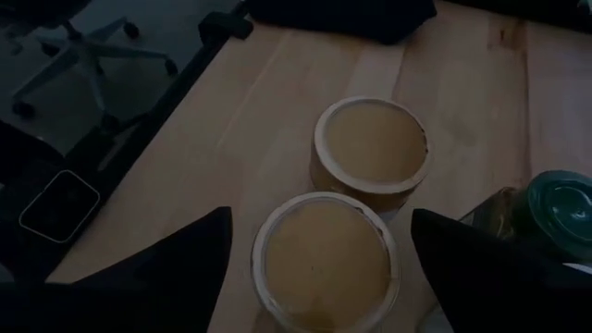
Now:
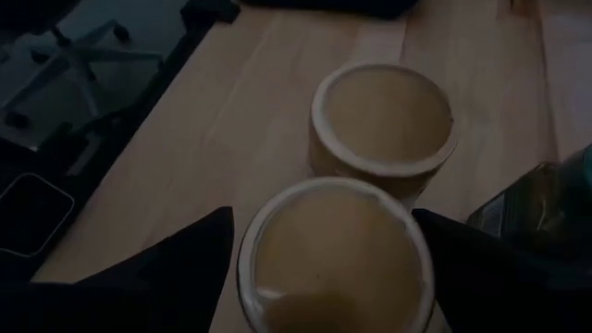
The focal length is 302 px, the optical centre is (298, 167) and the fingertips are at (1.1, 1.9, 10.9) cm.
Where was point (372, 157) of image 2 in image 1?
[361, 177]
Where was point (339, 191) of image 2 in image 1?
[332, 205]
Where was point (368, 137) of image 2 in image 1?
[359, 160]
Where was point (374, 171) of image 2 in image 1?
[361, 189]
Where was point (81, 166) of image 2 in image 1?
[106, 163]
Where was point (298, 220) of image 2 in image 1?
[299, 226]
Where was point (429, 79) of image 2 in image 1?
[412, 115]
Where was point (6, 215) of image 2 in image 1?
[45, 206]
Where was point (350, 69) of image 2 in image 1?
[347, 103]
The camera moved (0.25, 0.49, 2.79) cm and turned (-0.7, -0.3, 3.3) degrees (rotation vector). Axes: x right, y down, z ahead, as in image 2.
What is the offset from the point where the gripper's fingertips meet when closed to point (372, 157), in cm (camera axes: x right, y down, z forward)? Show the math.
Match in image 1: (361, 177)
Lens distortion: small
Without the rotation = (361, 177) rotated by (0.7, 0.3, -3.3) degrees = (363, 170)
Disparity in y = 170 - 157 = 13 px
Pixels from centre = 170 - 167 = 3 px
Depth = (focal length * move down - pixels from centre * move ahead) / disparity = (302 * 0.49 - 3 * 2.79) / 13 = (147.98 - 8.37) / 13 = 139.61 / 13 = 10.7 cm
Right of the camera = (x - centre x) * depth / focal length = (372 - 298) * 10.7 / 302 = 2.6 cm
Down from the camera = (y - centre y) * depth / focal length = (157 - 167) * 10.7 / 302 = -0.4 cm
From the fingertips = (right, down, depth) - fingertips = (2.6, -0.4, 10.7) - (1.1, 1.9, 10.9) = (1.5, -2.3, -0.2) cm
Would closing now pinch that exact spot? no
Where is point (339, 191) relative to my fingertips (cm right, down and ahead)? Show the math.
Match in image 1: (332, 205)
Lens distortion: small
Without the rotation = (332, 205) rotated by (0.7, 0.3, -3.3) degrees = (336, 199)
Disparity in y = 199 - 191 = 8 px, too small to triangulate
Depth ~ 9.7 cm
Right of the camera = (x - centre x) * depth / focal length = (339 - 298) * 9.7 / 302 = 1.3 cm
Down from the camera = (y - centre y) * depth / focal length = (191 - 167) * 9.7 / 302 = 0.8 cm
From the fingertips = (right, down, depth) - fingertips = (1.3, 0.8, 9.7) - (1.1, 1.9, 10.9) = (0.2, -1.1, -1.2) cm
Would closing now pinch that exact spot? maybe
